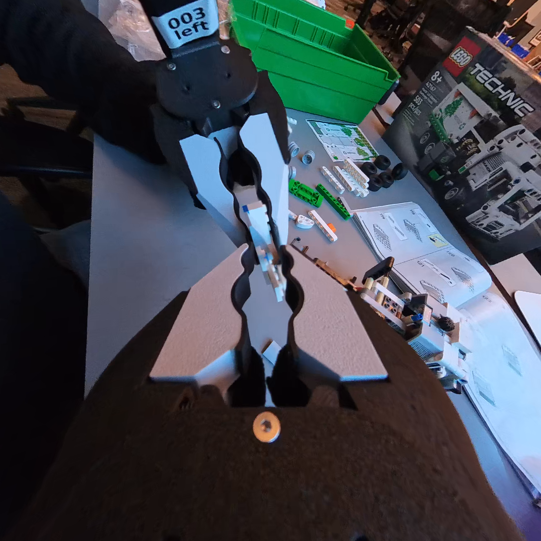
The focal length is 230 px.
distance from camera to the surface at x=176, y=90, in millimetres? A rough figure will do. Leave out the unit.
159

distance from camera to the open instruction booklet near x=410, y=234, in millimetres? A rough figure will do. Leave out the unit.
377

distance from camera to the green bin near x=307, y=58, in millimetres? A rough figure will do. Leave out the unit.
367

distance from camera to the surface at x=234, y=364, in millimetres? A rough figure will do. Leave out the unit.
70

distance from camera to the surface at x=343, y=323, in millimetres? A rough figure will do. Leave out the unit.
79

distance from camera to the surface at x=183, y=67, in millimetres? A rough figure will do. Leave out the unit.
160

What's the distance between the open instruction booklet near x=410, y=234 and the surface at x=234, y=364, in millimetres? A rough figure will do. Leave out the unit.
402

